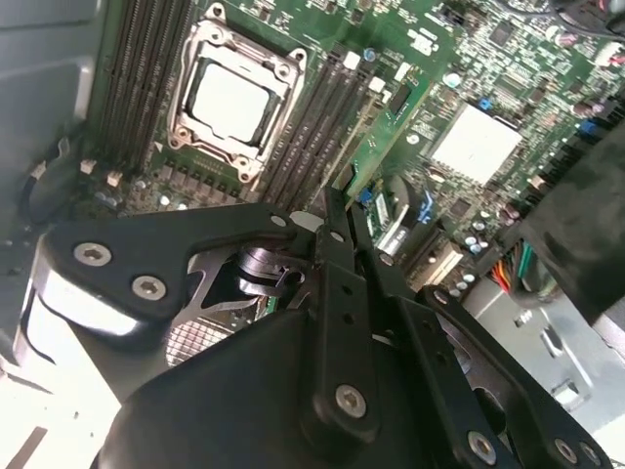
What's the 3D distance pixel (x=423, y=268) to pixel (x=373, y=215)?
About 92 mm.
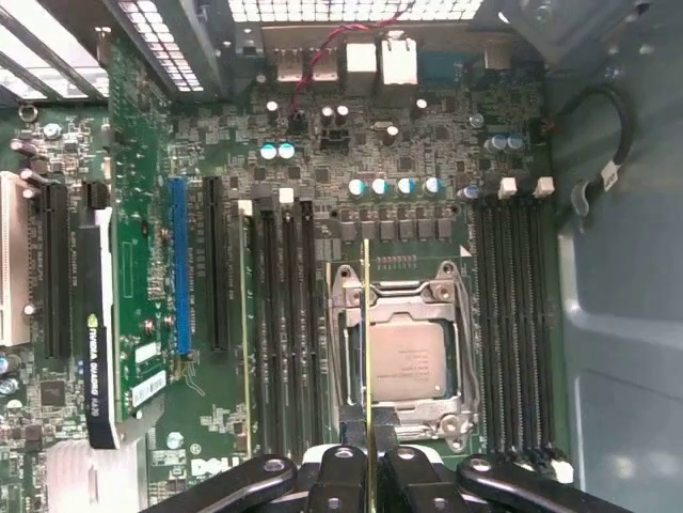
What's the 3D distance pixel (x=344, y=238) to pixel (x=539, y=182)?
About 106 mm.
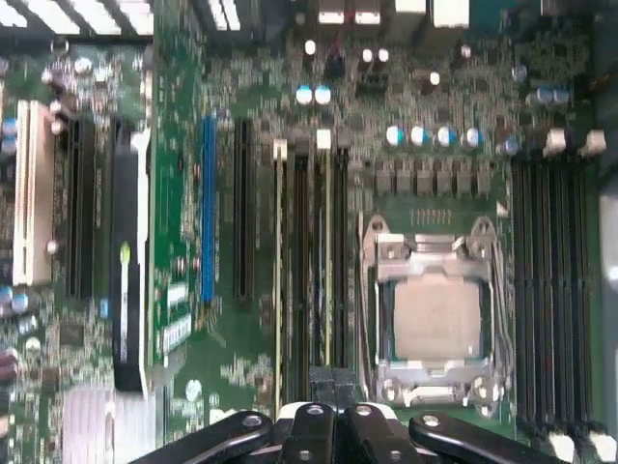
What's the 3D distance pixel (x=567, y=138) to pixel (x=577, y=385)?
About 125 mm.
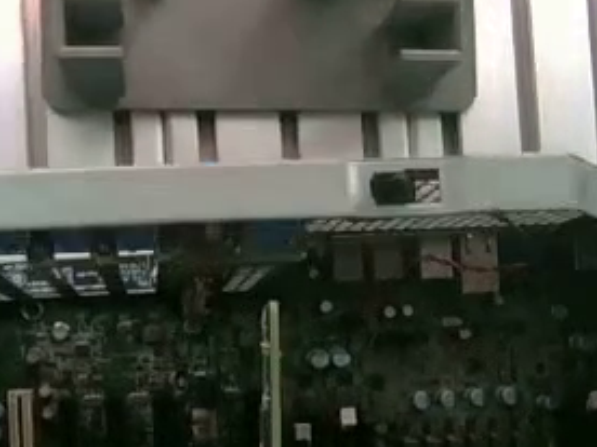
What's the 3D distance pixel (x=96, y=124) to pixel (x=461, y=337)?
About 197 mm.
